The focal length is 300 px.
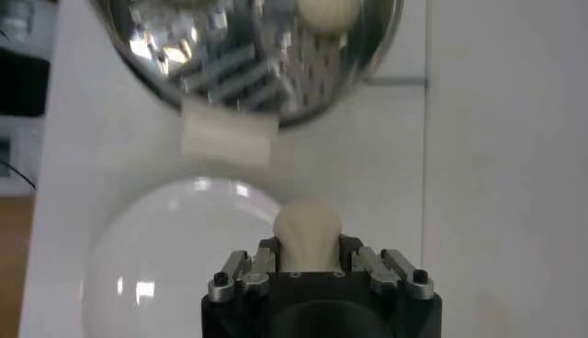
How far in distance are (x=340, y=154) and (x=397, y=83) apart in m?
0.168

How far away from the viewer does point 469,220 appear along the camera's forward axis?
17.14 inches

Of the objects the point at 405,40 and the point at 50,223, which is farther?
the point at 405,40

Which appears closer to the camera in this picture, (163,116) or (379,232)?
(163,116)

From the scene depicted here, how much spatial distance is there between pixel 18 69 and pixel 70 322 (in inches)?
28.48

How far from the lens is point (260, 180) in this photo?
18.35 inches

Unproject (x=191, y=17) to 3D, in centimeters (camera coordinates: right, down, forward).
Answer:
(-11.0, -16.4, 31.5)

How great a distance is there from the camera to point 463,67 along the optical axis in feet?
1.550

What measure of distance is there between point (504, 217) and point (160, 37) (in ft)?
1.494

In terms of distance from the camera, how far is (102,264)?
0.393 metres

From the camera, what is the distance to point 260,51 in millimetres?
333

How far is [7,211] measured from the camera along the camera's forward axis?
0.957m

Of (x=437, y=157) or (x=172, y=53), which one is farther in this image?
(x=437, y=157)

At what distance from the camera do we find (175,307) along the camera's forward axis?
1.381 feet

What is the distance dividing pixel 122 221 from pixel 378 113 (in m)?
0.423

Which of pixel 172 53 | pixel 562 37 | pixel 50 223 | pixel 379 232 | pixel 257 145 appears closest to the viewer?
pixel 257 145

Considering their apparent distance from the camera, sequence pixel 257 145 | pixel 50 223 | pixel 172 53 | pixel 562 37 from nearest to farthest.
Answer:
1. pixel 257 145
2. pixel 172 53
3. pixel 562 37
4. pixel 50 223

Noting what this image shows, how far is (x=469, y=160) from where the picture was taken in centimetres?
44.5

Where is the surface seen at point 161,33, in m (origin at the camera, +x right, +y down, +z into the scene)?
(-0.138, -0.145, 0.308)

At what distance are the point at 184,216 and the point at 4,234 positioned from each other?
3.078ft

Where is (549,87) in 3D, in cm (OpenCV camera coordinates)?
(29.3, -10.1, 34.6)

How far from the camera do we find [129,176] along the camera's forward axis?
0.425m

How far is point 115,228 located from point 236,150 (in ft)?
0.798
